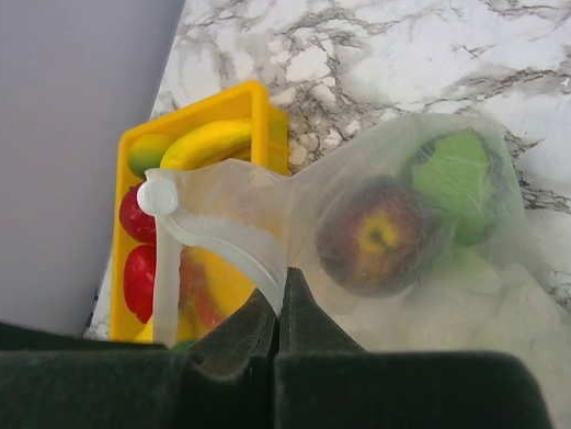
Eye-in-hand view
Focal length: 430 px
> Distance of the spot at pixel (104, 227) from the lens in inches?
27.6 inches from the camera.
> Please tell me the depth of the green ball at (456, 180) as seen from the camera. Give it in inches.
12.1 inches, roughly.
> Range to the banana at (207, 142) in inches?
17.7 inches.
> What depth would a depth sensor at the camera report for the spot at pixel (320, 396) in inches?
Its depth is about 1.2 inches.
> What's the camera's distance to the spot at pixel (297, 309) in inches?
4.0 inches, roughly.
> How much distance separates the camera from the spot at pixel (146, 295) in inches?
About 19.6 inches from the camera.
